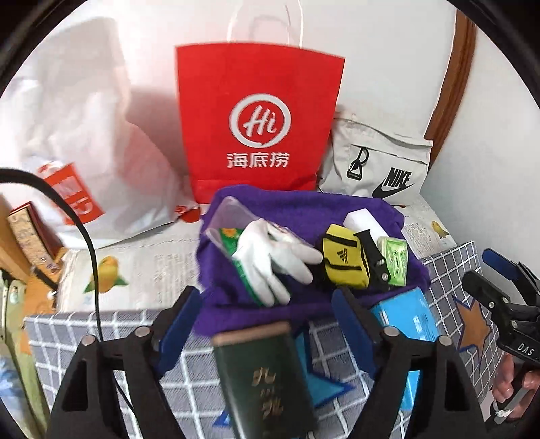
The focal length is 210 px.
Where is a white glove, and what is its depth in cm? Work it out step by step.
Pixel: (274, 260)
Opposite edges: (253, 292), (291, 234)
Apparent size = sqrt((291 - 253)^2 + (292 - 234)^2) = 69 px
Real size ≈ 8.6 cm
Depth = focal length * real size / apparent size = 210 * 8.6 / 69 = 26.2 cm
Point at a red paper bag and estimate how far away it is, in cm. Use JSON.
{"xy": [260, 121], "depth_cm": 25.9}
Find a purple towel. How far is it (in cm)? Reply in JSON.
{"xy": [303, 209], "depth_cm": 36.7}
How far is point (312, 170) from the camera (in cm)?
34.5
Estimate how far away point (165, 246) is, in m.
0.30
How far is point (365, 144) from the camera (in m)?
0.33
